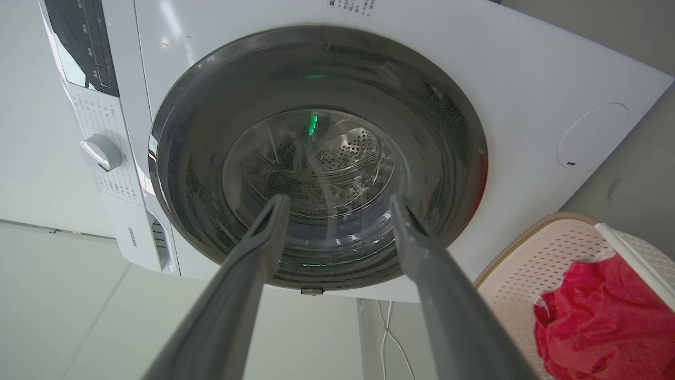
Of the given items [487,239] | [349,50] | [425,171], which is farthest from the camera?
[487,239]

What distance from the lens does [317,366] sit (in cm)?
122.5

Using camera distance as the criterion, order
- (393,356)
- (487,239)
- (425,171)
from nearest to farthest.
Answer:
(425,171) → (487,239) → (393,356)

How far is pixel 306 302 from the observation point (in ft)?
4.651

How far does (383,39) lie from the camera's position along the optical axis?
0.288 meters

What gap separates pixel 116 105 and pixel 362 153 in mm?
369

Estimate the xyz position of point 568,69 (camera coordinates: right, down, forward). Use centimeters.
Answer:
(31.1, -15.5, 33.6)

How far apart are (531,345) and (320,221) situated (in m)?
0.479

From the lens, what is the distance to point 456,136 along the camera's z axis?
340 millimetres

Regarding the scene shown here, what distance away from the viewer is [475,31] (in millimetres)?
302

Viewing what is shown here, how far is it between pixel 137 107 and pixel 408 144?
382 millimetres

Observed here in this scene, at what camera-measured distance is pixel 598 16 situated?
0.336 meters

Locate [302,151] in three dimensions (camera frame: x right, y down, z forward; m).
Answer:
(-0.055, -0.058, 0.433)

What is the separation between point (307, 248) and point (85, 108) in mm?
427

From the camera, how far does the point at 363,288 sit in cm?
59.6

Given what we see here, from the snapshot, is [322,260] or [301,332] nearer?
[322,260]

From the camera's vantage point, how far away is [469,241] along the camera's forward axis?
0.530m

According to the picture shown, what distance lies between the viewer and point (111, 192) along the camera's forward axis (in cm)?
45.2

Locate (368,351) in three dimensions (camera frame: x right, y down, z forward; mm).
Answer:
(171, 863, 1348)

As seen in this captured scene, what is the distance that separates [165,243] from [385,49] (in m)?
0.526

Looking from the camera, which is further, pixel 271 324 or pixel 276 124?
pixel 271 324

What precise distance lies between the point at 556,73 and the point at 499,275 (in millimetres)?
353

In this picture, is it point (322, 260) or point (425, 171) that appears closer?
point (425, 171)
